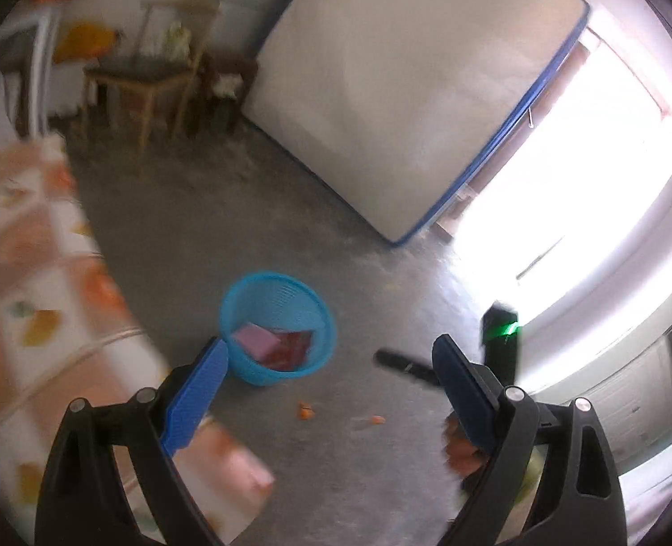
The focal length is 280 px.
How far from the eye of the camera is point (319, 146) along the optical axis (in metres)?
1.373

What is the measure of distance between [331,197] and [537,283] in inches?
79.40

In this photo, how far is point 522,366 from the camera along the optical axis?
1.399 m

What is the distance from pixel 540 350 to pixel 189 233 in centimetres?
197.5

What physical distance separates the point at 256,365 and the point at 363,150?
3.765ft

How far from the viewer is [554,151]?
5.294 feet

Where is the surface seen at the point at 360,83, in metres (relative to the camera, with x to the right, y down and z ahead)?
(0.128, -0.945, 1.135)

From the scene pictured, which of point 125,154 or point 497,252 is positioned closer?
point 125,154

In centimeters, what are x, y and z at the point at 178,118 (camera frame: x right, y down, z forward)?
(-74.1, -72.4, 98.9)

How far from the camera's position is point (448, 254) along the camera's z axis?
5.596 feet

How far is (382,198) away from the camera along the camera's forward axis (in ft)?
4.359

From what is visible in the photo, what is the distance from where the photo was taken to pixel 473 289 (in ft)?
5.265

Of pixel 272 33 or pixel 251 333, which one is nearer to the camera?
pixel 251 333

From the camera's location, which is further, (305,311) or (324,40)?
(324,40)

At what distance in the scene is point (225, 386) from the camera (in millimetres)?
615

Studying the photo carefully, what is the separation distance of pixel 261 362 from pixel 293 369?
0.082 meters

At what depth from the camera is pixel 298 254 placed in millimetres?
1042
